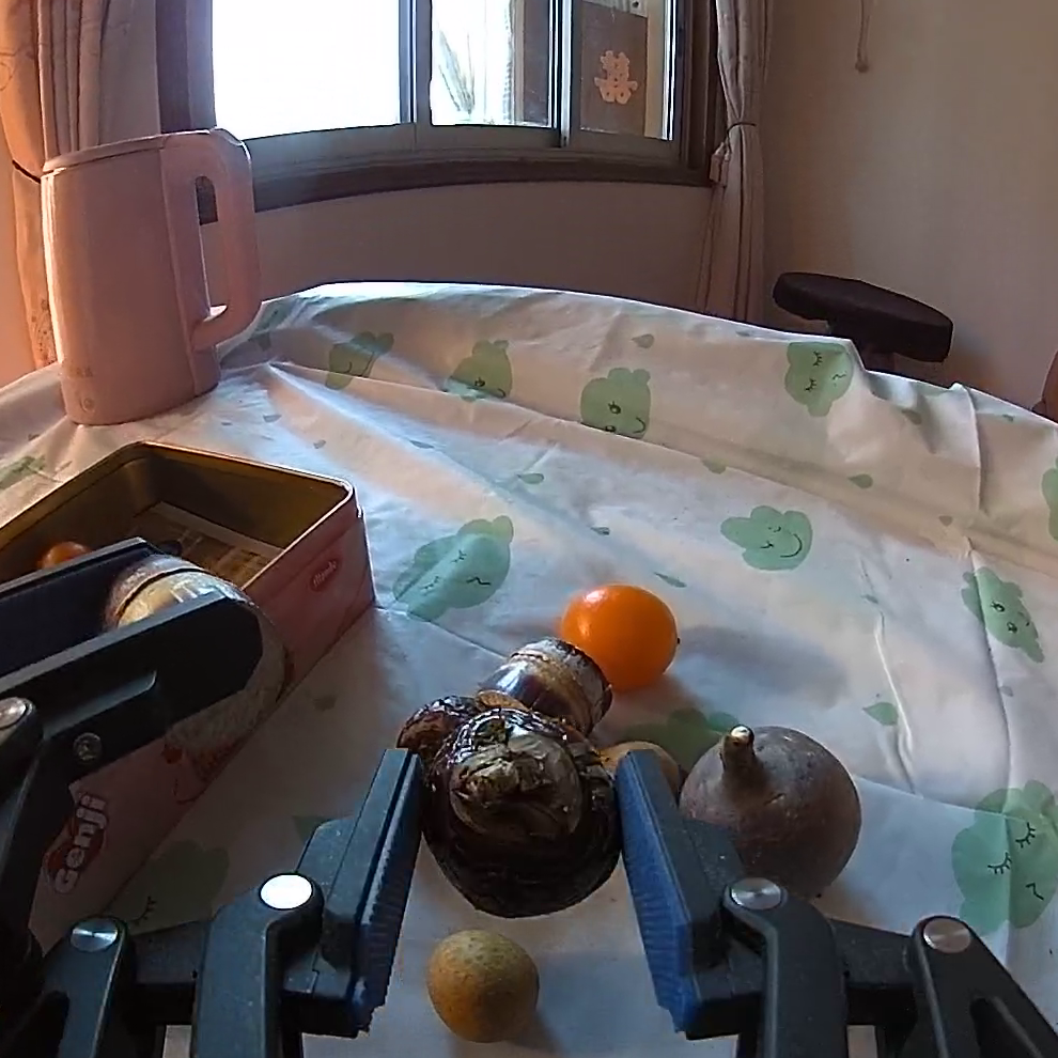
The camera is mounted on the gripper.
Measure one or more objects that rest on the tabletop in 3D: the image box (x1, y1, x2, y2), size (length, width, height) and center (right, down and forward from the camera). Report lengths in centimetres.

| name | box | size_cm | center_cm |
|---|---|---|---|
| brown round root vegetable | [426, 930, 540, 1043] | [2.5, 2.3, 2.2] | [-1.0, 10.3, 12.0] |

